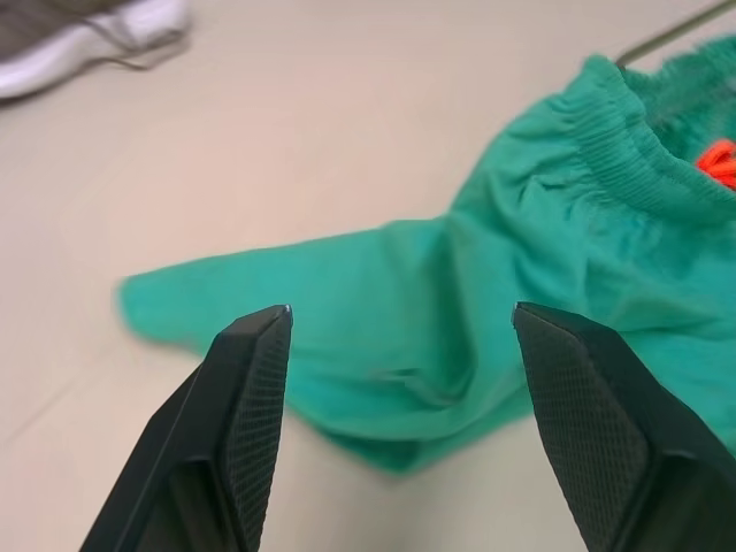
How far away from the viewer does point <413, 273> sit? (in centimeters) 24.6 centimeters.
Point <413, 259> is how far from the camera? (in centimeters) 25.0 centimeters.
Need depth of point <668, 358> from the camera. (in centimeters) 21.1 centimeters.
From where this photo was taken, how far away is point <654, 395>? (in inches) 2.5 inches.
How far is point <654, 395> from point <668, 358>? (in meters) 0.180 meters.
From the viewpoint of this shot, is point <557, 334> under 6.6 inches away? Yes.
